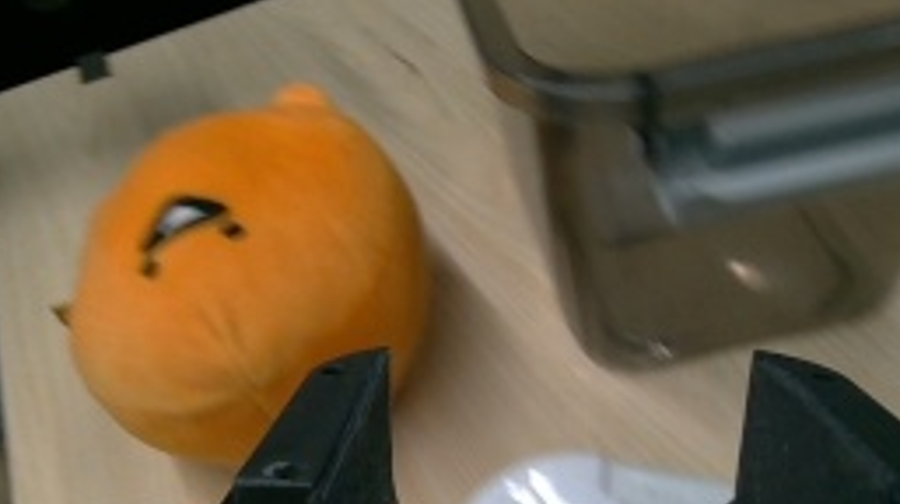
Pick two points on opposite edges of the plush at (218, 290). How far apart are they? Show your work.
True size ≈ 12.0 cm
Edges: (73, 358), (413, 200)
Size in pixels = √((413 - 73)² + (358 - 200)²) = 375 px
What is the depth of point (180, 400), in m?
0.220
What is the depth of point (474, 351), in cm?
30.8
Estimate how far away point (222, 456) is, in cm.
24.0
